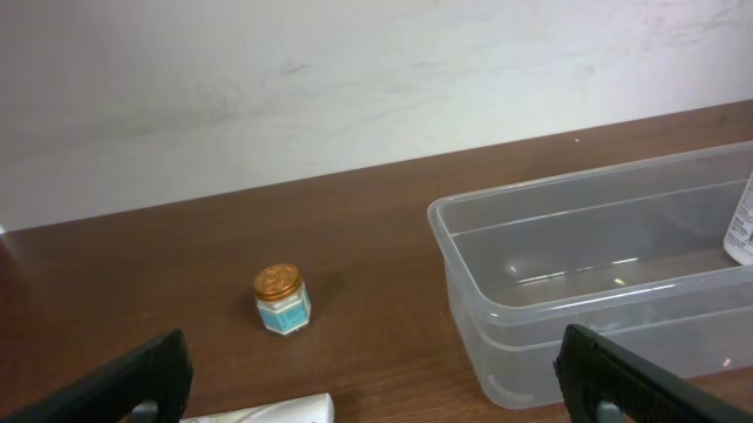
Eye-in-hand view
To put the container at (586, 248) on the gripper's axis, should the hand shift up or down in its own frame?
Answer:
down
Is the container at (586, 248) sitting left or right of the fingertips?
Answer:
right
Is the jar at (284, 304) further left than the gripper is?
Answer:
yep
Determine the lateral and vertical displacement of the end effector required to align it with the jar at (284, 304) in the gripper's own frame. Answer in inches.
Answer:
left: 3.0, then down: 5.3
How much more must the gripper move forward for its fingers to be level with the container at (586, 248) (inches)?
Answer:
8.6
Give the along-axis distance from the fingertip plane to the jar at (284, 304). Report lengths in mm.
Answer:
178
